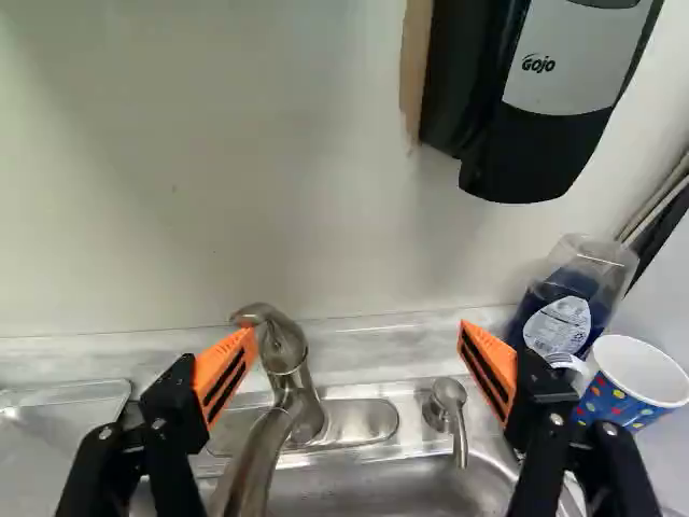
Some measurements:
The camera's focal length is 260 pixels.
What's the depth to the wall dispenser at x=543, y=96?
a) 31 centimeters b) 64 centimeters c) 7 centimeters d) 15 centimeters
d)
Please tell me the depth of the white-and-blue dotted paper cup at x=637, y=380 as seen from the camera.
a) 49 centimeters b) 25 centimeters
b)
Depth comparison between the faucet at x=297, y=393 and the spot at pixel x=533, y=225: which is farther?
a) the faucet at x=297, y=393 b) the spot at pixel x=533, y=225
b)
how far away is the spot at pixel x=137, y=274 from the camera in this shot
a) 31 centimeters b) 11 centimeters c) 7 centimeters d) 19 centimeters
a)
